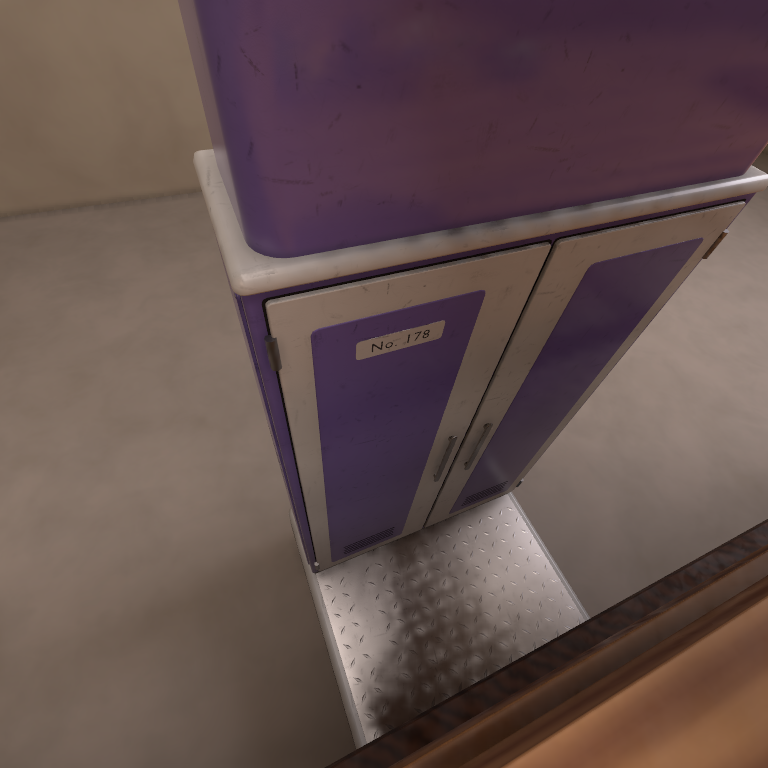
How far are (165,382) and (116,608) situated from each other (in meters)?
0.660

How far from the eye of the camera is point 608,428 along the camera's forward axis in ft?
4.497

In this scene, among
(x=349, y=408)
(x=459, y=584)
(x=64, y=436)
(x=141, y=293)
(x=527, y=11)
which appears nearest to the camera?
(x=527, y=11)

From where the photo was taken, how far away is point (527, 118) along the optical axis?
24.9 cm

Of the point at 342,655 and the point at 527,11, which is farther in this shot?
the point at 342,655

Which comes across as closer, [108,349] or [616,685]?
[616,685]

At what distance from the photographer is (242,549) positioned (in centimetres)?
105.7

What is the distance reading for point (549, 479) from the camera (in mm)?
1242

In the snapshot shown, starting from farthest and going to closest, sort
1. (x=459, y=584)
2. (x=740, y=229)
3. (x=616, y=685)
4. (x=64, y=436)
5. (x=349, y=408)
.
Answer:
(x=740, y=229) > (x=64, y=436) > (x=459, y=584) > (x=349, y=408) > (x=616, y=685)

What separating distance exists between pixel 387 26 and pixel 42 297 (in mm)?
1859

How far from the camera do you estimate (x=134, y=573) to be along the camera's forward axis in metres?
1.005

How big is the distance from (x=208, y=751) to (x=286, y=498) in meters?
0.531

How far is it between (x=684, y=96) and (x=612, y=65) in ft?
0.268

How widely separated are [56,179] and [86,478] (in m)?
1.436

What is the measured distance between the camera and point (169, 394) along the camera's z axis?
52.02 inches

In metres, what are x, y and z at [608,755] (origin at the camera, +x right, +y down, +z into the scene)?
(0.135, 0.223, 0.248)

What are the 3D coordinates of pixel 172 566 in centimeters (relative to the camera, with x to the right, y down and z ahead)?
(-52.2, 45.0, 102.1)

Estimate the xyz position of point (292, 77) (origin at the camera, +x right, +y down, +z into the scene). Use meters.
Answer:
(-0.041, -0.138, 0.186)

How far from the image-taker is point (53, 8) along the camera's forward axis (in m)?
1.415

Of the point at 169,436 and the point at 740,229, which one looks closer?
the point at 169,436

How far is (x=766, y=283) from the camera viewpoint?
76.38 inches

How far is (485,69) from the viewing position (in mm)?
217

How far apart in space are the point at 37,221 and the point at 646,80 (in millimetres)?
2340
